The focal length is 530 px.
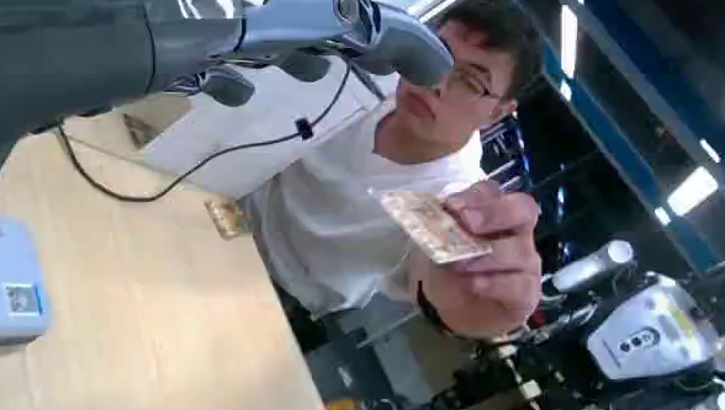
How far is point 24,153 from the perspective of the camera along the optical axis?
40.9 cm

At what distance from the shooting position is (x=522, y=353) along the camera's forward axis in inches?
88.05

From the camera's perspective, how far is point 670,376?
2.106 metres

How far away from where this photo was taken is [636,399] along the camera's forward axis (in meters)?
2.135

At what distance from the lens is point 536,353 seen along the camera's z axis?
222.1 cm

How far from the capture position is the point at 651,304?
207.6cm

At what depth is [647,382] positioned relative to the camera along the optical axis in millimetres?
2123

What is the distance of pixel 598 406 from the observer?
2.172 metres

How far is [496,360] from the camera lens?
2.252m
